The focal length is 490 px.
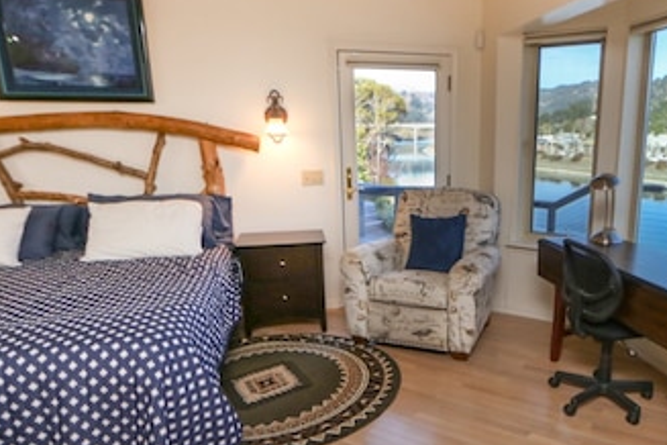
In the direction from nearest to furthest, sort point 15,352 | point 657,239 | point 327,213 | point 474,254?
1. point 15,352
2. point 657,239
3. point 474,254
4. point 327,213

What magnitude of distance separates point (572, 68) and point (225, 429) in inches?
121

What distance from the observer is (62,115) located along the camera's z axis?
373 cm

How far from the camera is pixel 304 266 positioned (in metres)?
3.55

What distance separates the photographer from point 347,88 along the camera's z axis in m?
3.82

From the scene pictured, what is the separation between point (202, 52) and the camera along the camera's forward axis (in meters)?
3.75

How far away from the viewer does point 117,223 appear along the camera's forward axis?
130 inches

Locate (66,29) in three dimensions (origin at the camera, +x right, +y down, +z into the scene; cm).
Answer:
(-161, -120, 366)

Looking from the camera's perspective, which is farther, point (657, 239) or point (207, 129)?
point (207, 129)

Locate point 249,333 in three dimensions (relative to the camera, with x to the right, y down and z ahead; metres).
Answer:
(-0.53, 0.79, 3.63)

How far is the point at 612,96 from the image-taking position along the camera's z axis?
297cm

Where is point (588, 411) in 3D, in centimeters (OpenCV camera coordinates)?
(132, 98, 228)

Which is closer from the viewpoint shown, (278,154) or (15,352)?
(15,352)

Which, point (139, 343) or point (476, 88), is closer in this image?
point (139, 343)

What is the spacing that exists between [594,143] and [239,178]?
2555 mm

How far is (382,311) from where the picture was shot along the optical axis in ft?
10.4

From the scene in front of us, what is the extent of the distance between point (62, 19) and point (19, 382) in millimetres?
2571

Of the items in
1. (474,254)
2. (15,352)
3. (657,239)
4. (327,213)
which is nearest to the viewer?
(15,352)

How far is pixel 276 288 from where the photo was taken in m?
3.58

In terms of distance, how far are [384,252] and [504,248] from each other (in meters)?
0.97

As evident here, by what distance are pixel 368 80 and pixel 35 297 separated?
251cm

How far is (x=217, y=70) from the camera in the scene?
3.77 metres

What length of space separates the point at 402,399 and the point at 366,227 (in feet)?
5.60
